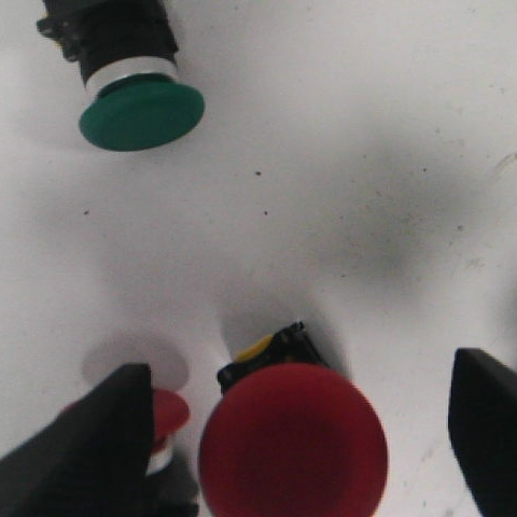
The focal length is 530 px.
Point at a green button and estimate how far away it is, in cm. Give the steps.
Pixel: (143, 113)
Endpoints: (80, 128), (201, 98)
Size in pixels = √((201 − 80)² + (128 − 98)²) = 125 px
Real size ≈ 3.9 cm
Depth = focal length × real size / size in pixels = 530 × 3.9 / 125 = 16.5 cm
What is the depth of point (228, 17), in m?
0.196
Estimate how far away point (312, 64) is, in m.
0.195
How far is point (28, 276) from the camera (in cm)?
18.8
